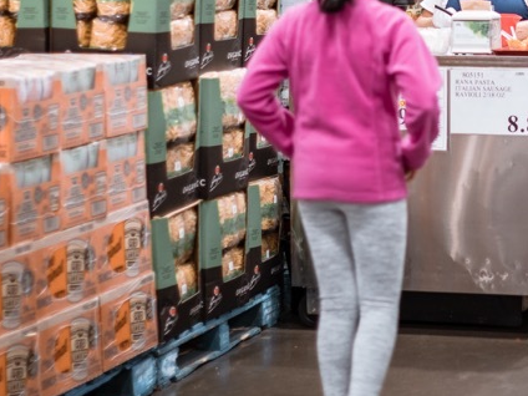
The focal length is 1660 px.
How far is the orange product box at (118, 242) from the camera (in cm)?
540.6
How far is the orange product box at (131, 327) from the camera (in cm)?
540.6
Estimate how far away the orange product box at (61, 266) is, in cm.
505.1
